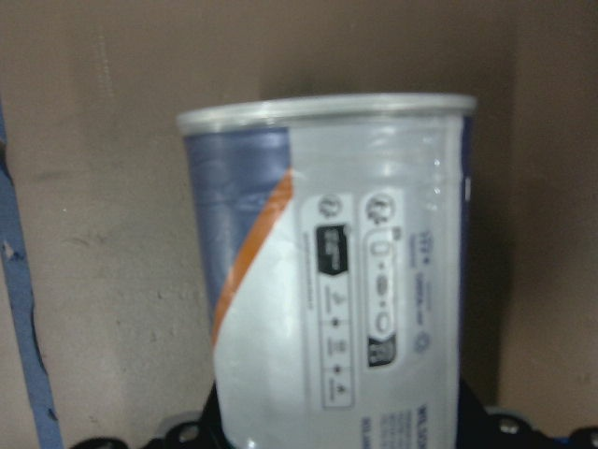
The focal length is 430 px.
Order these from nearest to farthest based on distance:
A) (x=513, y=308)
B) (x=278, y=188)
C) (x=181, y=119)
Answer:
(x=278, y=188) < (x=181, y=119) < (x=513, y=308)

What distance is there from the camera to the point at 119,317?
0.171m

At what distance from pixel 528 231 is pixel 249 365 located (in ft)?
0.394

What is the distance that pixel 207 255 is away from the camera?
101 mm

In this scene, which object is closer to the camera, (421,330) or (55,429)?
(421,330)

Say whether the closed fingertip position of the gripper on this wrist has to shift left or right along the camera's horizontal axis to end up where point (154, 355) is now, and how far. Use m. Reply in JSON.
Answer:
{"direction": "left", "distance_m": 0.071}

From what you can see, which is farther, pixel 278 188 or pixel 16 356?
pixel 16 356

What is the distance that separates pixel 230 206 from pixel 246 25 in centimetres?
8.7

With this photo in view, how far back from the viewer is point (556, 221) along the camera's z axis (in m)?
0.161

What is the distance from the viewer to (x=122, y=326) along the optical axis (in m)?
0.172

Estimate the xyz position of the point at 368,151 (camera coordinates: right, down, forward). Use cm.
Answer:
(1.2, -1.4, 8.3)

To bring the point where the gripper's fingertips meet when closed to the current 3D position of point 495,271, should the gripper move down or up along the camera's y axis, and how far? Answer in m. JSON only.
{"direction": "up", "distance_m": 0.041}

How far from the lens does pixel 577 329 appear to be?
0.170 metres

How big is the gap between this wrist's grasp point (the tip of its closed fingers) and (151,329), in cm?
7.5

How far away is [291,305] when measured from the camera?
9.0 centimetres

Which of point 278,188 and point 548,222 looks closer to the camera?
point 278,188

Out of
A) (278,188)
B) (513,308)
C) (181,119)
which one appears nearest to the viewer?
(278,188)

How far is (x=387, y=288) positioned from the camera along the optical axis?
8.7 cm

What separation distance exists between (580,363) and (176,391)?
6.46 inches

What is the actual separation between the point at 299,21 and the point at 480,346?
14.1 cm

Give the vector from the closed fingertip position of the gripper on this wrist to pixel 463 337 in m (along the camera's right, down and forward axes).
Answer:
(0.052, -0.014, 0.011)

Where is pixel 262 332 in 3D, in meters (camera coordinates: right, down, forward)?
(-0.009, 0.024, 0.093)

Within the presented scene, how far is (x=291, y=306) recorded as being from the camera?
0.090m

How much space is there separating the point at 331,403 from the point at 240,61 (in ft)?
0.380

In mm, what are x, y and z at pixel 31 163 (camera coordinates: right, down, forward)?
(-101, -22, 159)

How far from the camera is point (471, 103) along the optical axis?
9.9 centimetres

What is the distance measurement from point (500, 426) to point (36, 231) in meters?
0.168
